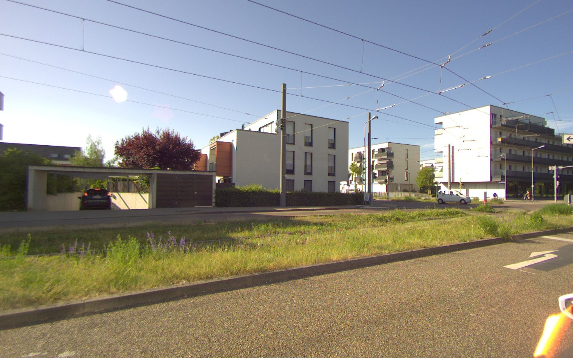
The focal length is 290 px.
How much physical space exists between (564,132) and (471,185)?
46.3 meters

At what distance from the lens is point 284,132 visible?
29.7 meters

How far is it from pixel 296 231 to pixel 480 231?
537 centimetres

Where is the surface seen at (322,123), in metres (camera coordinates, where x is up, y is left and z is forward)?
(6.01, -3.69, 32.17)

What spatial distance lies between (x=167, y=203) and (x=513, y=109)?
65688 mm

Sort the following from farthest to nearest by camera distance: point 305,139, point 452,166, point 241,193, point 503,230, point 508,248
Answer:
point 452,166 > point 305,139 > point 241,193 > point 503,230 > point 508,248

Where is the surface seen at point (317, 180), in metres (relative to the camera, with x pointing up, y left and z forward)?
(0.03, -3.08, 31.74)

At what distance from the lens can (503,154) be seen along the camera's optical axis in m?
55.3

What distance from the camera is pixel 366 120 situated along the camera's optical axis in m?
33.9

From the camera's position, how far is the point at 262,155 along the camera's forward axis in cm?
2826

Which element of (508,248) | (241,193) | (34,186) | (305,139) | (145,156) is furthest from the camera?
(305,139)

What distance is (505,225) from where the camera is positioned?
9423 mm

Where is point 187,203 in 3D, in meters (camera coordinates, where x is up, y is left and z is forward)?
(-1.50, 7.25, 21.11)

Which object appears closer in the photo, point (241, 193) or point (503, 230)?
point (503, 230)

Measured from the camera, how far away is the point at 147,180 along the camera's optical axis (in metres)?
23.1

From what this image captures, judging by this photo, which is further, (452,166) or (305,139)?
(452,166)

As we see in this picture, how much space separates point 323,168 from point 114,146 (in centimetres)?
2188

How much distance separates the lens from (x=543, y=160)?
195ft

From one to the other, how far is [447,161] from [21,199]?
2497 inches

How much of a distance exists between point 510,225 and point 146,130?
90.7 feet

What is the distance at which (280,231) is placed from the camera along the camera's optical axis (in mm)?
9451

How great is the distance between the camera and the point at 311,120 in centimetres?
3139

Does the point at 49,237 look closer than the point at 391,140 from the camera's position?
Yes
